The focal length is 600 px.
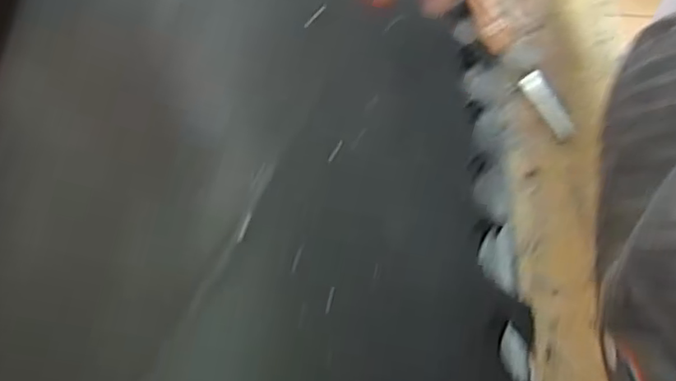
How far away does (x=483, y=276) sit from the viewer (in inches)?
17.33

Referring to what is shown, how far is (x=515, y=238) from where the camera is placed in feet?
1.49

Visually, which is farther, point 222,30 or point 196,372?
point 222,30

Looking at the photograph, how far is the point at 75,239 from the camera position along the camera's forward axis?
408 mm

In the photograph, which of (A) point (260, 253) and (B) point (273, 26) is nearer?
(A) point (260, 253)

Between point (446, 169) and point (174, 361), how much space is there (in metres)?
0.25

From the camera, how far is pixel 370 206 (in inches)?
18.01

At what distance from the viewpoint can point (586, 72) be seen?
0.50 m

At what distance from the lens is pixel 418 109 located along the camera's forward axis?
1.663 ft

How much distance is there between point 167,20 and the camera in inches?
23.81

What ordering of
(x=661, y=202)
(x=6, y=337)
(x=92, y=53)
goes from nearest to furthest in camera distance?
(x=661, y=202) < (x=6, y=337) < (x=92, y=53)

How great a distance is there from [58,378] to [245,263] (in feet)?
0.46

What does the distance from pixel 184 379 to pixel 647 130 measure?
1.046 feet

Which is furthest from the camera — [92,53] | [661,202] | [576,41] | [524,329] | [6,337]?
[92,53]

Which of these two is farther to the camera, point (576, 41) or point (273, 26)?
point (273, 26)

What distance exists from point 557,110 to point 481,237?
134 mm

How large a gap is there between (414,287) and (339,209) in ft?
0.27

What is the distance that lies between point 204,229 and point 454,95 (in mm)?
242

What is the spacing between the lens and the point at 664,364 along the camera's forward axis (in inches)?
10.34

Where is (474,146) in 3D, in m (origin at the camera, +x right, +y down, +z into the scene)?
(0.113, -0.036, 0.496)

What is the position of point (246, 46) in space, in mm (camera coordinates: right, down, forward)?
(-96, -150, 624)

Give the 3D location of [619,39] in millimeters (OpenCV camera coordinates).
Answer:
(227, -121, 485)

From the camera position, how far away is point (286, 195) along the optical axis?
44.7 cm
